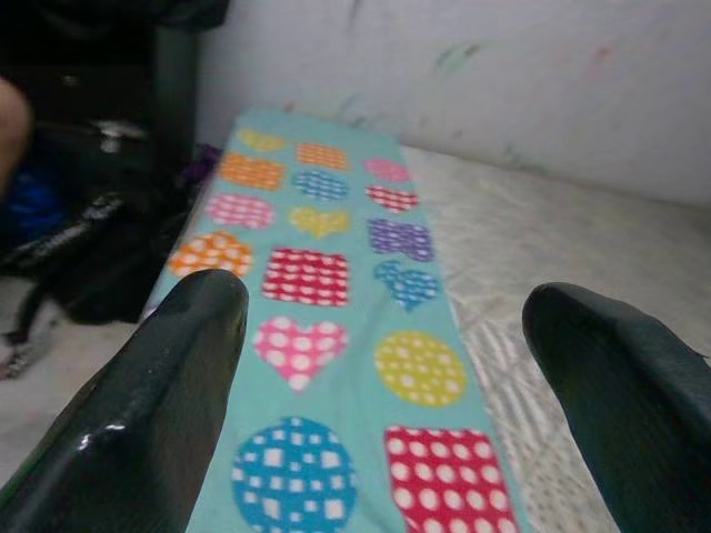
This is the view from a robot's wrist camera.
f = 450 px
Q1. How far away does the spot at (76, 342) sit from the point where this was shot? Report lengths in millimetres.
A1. Approximately 1011 mm.

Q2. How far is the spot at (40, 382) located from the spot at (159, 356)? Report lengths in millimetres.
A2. Approximately 1078 mm.

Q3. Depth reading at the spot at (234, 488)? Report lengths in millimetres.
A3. Approximately 426 mm.

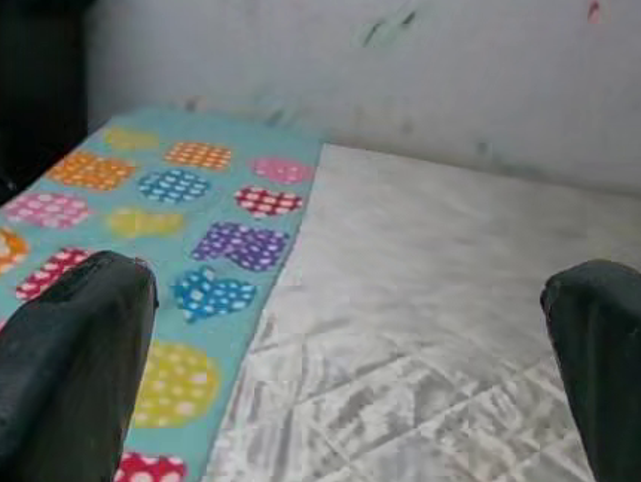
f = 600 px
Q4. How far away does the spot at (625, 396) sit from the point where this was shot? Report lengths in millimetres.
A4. Approximately 81 mm.

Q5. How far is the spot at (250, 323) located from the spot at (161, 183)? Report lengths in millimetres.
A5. Approximately 443 mm.

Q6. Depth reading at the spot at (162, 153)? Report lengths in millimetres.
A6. Approximately 1241 mm.

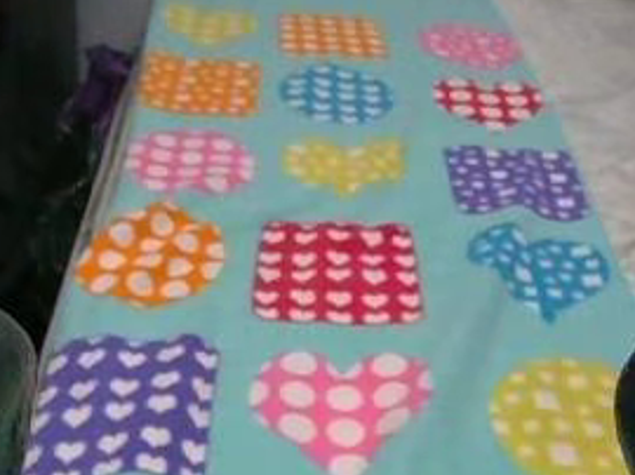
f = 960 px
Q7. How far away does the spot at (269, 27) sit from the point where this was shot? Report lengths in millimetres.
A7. Approximately 1218 mm.

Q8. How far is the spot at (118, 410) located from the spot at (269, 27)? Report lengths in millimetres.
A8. Approximately 714 mm.

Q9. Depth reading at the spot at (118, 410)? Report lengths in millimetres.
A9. Approximately 616 mm.

